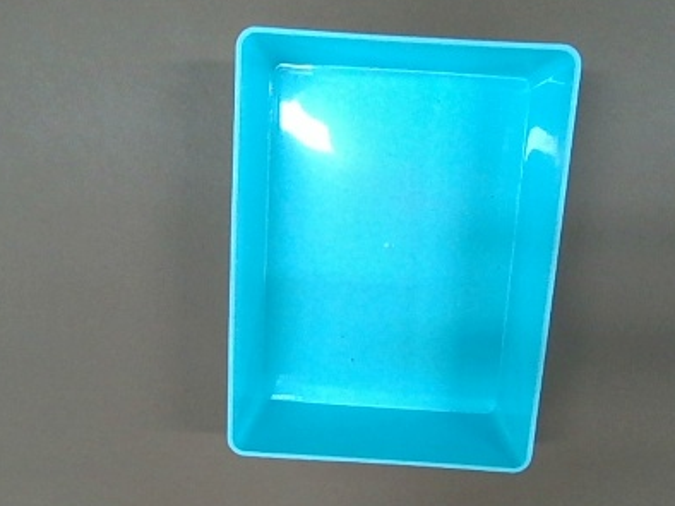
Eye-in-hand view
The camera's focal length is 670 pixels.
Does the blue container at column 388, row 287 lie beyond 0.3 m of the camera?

Yep.

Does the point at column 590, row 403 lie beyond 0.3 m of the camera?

Yep.

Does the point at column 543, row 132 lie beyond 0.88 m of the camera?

Nope.

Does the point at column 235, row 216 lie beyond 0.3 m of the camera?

Yep.

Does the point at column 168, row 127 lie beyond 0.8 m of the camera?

Nope.

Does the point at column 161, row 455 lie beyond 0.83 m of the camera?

Nope.

